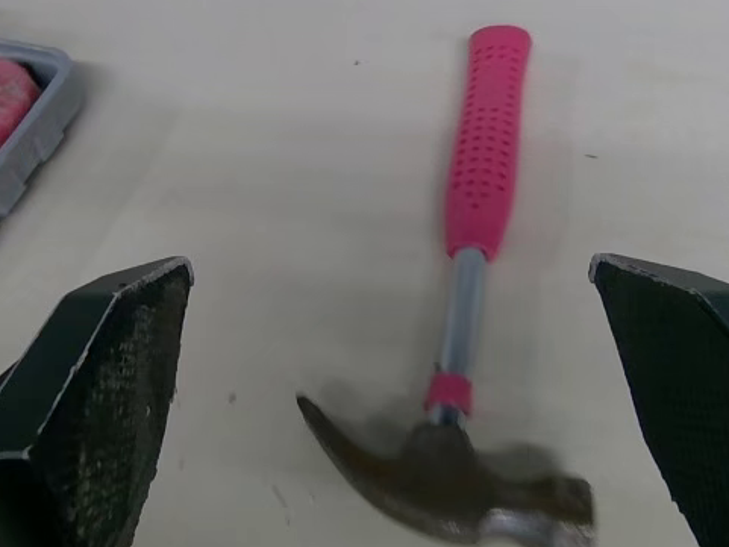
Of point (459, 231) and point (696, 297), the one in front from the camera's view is point (696, 297).
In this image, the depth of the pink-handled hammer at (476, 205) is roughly 194 millimeters.
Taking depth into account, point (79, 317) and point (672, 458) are 78 millimeters apart.
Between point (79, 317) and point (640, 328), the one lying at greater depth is point (640, 328).
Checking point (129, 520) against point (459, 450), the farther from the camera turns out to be point (459, 450).
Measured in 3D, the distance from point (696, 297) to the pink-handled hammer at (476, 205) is 120 millimeters.
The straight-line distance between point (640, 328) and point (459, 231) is 101 millimeters.
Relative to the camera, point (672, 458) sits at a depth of 82 millimeters.
